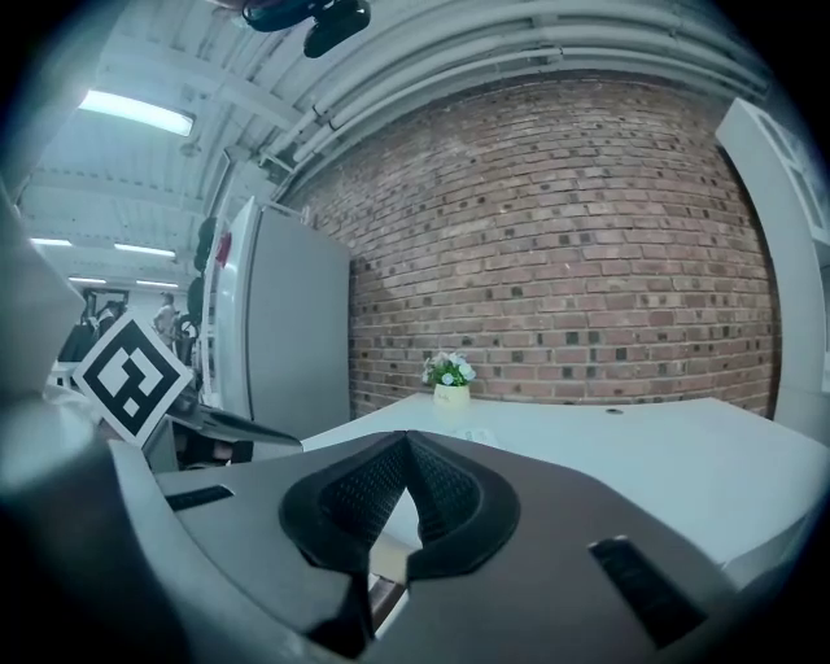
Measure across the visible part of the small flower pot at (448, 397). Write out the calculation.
Physical span ≈ 12.2 cm
Edge pixels: (433, 396), (470, 396)
Span in pixels = 470 - 433 = 37 px
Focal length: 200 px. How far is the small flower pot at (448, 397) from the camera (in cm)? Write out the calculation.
Distance = focal length × physical span / span in pixels = 200 × 12.2 / 37 = 65.9 cm
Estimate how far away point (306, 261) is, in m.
0.742
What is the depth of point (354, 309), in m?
1.023
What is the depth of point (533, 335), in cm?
62.2
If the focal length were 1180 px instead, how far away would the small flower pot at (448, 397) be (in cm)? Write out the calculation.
Distance = focal length × physical span / span in pixels = 1180 × 12.2 / 37 = 389.1 cm
